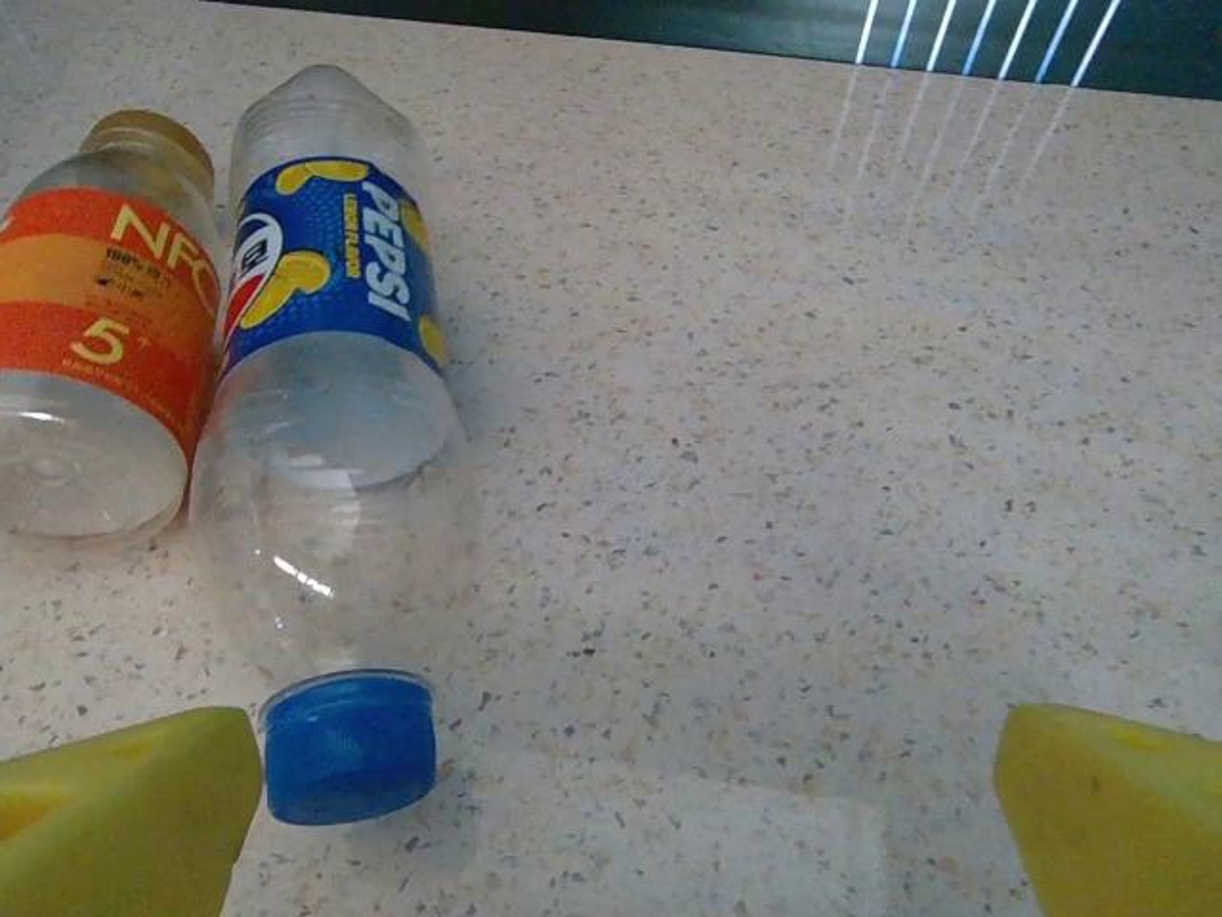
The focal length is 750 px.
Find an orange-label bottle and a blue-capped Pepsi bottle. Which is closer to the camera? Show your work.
Orange-label bottle: at (107, 287), depth ≈ 18.7 cm
Blue-capped Pepsi bottle: at (329, 478), depth ≈ 15.4 cm
Depths: 15.4 < 18.7
Closer: blue-capped Pepsi bottle
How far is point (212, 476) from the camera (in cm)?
15.9
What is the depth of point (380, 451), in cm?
15.7
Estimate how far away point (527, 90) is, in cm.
36.5
